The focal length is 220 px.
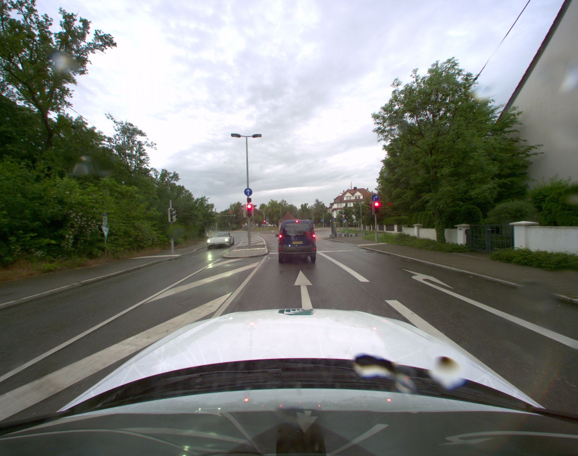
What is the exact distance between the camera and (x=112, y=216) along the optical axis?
1430cm

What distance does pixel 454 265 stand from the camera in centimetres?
744

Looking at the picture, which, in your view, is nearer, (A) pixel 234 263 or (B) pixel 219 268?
(B) pixel 219 268

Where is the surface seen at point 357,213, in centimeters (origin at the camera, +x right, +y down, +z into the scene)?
(1246, -248, 4170)

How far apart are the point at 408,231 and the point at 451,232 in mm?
4837

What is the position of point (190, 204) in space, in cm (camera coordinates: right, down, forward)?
(-1162, -245, 2464)

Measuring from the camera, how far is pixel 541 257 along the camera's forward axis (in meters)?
6.45

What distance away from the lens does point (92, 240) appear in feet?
38.1

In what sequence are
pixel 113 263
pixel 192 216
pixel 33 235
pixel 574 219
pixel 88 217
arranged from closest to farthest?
pixel 574 219, pixel 33 235, pixel 88 217, pixel 113 263, pixel 192 216

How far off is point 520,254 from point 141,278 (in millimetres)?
12781

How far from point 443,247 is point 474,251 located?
1.16m

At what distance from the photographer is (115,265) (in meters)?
10.6

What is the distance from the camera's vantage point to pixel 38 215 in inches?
383

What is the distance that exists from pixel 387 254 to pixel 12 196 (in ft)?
54.2

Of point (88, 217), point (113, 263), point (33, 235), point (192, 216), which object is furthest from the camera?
point (192, 216)

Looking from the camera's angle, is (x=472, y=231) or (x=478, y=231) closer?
(x=478, y=231)

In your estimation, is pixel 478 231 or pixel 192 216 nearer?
pixel 478 231

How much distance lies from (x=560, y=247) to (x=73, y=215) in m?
18.9

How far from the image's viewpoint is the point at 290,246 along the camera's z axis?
8861 millimetres

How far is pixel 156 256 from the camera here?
14.7 m

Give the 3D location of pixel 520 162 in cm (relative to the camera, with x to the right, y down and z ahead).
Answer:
(1329, -371, 1265)

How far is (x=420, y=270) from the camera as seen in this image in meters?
7.20

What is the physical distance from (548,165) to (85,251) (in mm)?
27140
